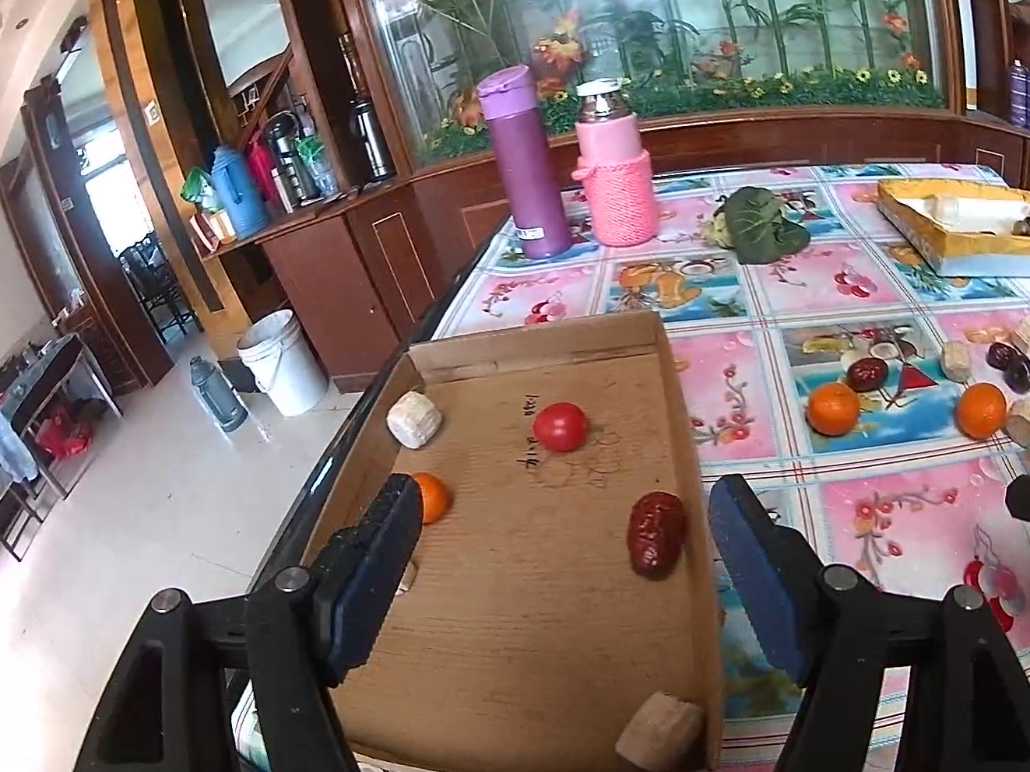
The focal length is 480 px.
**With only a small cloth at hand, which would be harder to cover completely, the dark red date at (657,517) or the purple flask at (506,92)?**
the purple flask

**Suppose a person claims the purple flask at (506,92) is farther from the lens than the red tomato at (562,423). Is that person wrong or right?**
right

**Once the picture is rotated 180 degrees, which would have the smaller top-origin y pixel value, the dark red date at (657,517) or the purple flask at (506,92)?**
the dark red date

